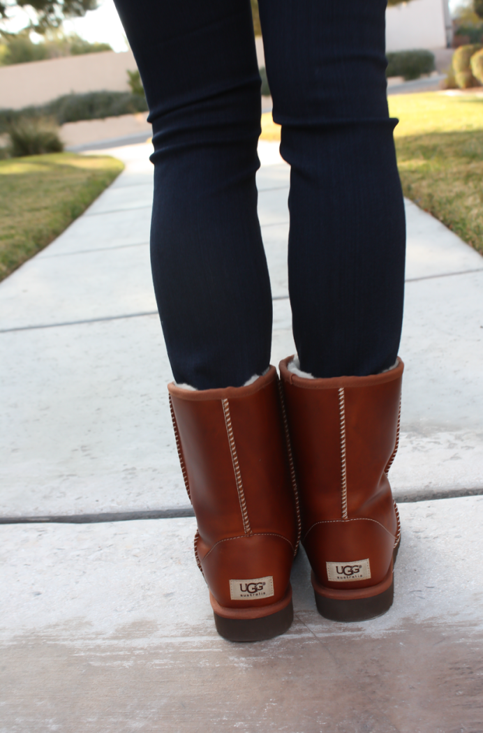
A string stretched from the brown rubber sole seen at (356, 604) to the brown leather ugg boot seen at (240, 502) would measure 15.7 cm.
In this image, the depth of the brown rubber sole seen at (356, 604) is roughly 85.9 cm.
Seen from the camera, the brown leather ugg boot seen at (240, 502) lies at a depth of 84.0 cm.
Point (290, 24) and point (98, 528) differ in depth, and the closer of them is point (290, 24).
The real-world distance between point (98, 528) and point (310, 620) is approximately 31.1 cm.
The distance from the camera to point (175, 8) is 77.0 cm.
